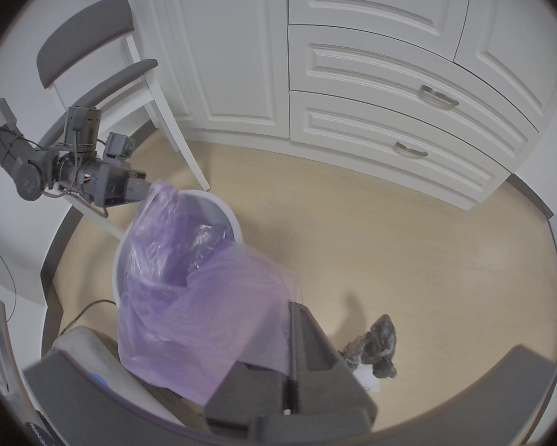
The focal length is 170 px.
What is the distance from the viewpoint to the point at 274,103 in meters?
0.459

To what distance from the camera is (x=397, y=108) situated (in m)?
0.323

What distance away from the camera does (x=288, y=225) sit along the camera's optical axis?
0.490 meters

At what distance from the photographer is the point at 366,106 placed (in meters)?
0.361

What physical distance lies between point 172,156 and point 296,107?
25.58 inches

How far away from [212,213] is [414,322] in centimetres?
54.3

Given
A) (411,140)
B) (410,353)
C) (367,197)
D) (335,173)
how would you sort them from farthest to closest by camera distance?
(335,173), (367,197), (411,140), (410,353)

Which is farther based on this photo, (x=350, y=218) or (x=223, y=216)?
(x=350, y=218)

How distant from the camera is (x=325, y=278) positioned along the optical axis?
405 millimetres

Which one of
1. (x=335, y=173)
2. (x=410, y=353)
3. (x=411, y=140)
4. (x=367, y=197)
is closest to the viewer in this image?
(x=410, y=353)

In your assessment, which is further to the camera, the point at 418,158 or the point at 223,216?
the point at 418,158

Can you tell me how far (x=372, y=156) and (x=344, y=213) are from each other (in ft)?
0.721

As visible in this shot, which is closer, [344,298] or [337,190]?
[344,298]

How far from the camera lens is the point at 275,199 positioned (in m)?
0.541

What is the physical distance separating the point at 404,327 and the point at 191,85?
3.380 ft

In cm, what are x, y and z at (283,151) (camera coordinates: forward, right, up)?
(63.0, 2.1, 28.5)

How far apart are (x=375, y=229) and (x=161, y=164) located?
96.2 centimetres

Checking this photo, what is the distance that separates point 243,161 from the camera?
2.122 feet

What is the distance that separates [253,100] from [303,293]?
1.968ft

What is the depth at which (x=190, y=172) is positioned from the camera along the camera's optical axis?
645mm

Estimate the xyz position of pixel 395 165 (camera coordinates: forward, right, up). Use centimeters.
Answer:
(47.0, 39.4, 19.4)

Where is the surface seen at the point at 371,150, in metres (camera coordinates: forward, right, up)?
(0.467, 0.302, 0.235)

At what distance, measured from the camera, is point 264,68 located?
0.366m
